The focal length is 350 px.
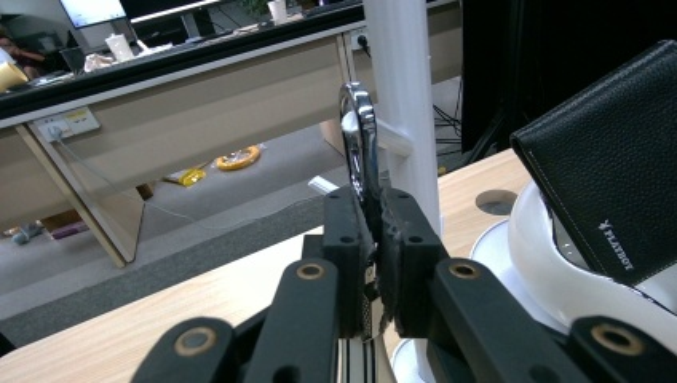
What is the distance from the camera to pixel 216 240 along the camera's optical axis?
5.364ft

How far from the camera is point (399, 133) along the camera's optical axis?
0.128 meters

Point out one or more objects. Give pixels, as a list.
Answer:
- shiny metal ring [360, 147]

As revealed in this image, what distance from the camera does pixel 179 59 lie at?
1175 millimetres

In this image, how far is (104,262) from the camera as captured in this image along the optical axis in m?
1.645

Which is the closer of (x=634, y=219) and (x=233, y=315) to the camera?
(x=634, y=219)

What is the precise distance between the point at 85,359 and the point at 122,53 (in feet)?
5.200

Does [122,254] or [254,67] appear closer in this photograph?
[254,67]

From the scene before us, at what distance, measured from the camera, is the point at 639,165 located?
196 millimetres

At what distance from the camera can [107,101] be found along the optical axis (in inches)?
49.78

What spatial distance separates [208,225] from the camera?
1742mm

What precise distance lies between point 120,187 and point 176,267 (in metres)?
0.409

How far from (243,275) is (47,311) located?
1.588m

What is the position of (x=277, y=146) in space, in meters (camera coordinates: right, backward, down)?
(-0.431, -2.428, -0.320)

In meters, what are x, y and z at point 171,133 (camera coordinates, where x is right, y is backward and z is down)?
(-0.684, -1.414, -0.240)

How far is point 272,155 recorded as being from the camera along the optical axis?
2.310 meters

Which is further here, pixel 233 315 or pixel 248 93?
pixel 248 93

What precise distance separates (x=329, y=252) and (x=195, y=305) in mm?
321
